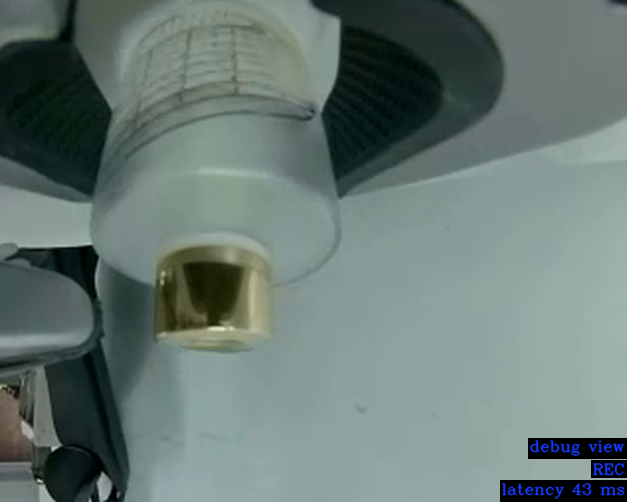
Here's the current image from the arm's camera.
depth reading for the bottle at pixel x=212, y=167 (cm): 6
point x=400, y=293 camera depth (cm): 25
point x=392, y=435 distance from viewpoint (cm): 21
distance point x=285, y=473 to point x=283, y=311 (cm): 17
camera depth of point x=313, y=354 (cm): 27
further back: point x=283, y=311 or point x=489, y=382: point x=283, y=311
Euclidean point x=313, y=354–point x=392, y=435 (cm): 10
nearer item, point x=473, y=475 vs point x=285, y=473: point x=473, y=475
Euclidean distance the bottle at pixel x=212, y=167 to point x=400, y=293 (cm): 22
